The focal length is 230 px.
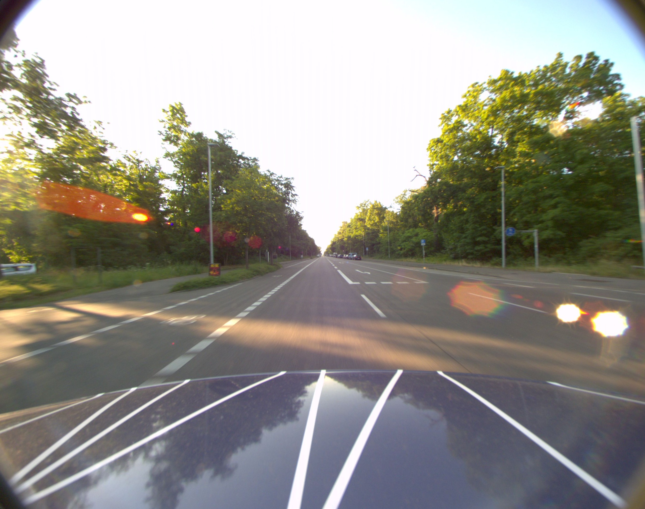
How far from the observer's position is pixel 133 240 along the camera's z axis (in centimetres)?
2273

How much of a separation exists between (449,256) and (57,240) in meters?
43.6

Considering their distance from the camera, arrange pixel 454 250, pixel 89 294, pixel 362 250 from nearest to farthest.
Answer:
1. pixel 89 294
2. pixel 454 250
3. pixel 362 250

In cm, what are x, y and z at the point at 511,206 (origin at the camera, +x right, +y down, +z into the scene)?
(1670, -451, 2014)

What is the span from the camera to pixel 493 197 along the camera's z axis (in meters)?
21.5

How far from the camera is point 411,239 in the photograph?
43.0 m

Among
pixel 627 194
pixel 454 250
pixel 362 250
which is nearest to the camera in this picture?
pixel 627 194

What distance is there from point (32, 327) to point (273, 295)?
6.82 meters

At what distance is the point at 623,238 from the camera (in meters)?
13.4

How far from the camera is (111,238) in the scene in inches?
861

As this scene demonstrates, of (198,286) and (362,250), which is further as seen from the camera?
(362,250)

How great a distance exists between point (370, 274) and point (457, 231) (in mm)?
14250

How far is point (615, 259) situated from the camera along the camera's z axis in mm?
13666

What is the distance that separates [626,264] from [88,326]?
25.6 meters

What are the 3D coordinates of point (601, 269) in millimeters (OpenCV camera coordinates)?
(15130, 653, 12340)

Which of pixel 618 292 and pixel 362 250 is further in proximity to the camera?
pixel 362 250

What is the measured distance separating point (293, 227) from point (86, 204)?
21.5m

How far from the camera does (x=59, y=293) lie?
10.8 m

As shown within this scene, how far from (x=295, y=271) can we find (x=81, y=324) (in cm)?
1780

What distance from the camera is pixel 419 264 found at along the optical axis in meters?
31.3

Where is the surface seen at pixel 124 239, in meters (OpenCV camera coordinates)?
(-20.61, -1.83, 23.42)

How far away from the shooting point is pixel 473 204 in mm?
22932

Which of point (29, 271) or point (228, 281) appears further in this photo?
point (29, 271)
